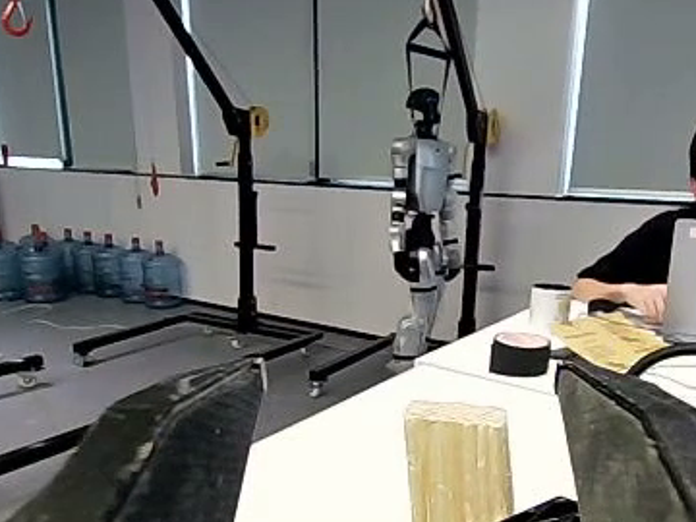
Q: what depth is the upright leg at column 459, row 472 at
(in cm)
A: 19.8 centimeters
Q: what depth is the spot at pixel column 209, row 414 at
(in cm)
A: 7.9 centimeters
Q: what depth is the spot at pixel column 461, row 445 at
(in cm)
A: 19.6 centimeters
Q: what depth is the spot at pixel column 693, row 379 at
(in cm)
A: 74.8 centimeters
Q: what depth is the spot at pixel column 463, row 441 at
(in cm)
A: 19.6 centimeters
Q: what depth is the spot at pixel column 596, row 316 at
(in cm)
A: 95.8 centimeters
